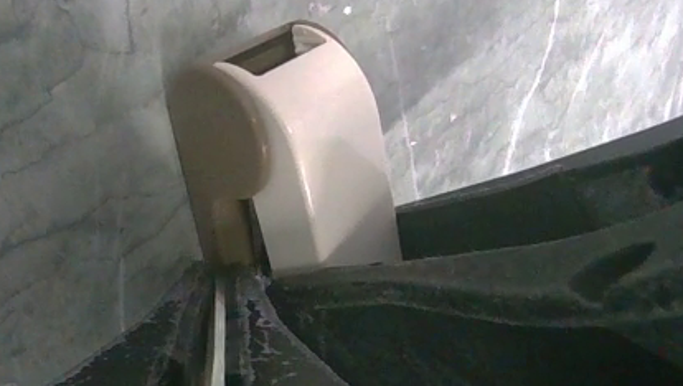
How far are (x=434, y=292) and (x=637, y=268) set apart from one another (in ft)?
0.096

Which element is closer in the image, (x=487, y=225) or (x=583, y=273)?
(x=583, y=273)

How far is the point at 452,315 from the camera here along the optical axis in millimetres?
101

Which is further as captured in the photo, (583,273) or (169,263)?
(169,263)

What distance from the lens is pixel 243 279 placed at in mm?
128

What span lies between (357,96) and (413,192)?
0.256ft

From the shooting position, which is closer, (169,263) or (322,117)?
(322,117)

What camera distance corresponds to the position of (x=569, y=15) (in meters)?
0.241

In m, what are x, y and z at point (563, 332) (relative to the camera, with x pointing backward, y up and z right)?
(-0.087, -0.016, 0.026)

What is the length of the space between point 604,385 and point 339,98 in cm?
6.4

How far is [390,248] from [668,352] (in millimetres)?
69

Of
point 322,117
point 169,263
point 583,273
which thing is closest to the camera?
point 583,273

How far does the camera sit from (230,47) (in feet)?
0.466

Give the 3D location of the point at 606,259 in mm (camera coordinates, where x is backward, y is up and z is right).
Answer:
(-84, -7, 29)

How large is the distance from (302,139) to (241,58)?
0.064 ft

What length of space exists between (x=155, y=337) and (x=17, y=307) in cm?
4.1

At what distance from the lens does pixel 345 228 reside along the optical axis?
13.1cm

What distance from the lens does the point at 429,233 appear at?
14.1 centimetres

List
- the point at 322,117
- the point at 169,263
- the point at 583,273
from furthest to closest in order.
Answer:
1. the point at 169,263
2. the point at 322,117
3. the point at 583,273

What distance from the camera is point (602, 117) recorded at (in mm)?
282

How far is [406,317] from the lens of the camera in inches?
4.27

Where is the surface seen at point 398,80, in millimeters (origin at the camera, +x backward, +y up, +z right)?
(-185, 29, 14)

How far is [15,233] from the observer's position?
0.118m
